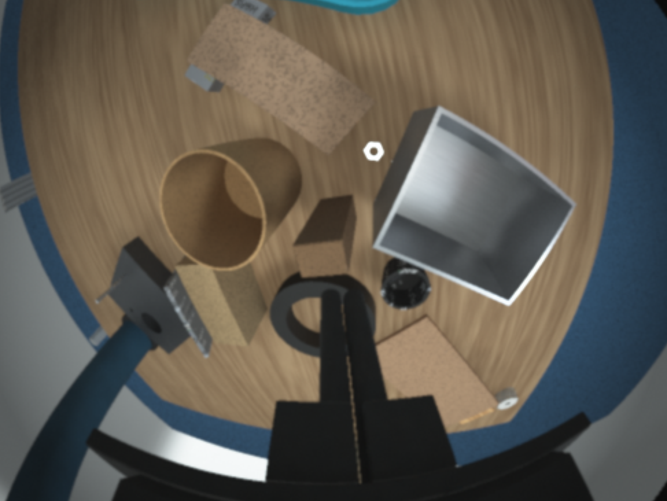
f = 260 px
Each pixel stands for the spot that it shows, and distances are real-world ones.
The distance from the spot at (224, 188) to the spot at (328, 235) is 0.131 metres.
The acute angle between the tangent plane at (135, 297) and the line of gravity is 90 degrees.
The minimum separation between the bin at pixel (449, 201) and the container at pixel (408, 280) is 0.027 metres.
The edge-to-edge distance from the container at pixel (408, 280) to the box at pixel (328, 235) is 0.049 metres.
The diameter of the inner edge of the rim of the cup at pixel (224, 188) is 0.076 metres.
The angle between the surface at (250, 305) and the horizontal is 90 degrees.
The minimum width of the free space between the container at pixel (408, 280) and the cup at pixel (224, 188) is 0.098 metres.
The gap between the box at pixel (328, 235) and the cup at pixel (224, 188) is 0.017 metres.
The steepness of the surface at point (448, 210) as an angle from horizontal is 0 degrees.
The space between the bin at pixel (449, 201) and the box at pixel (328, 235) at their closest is 0.015 metres.
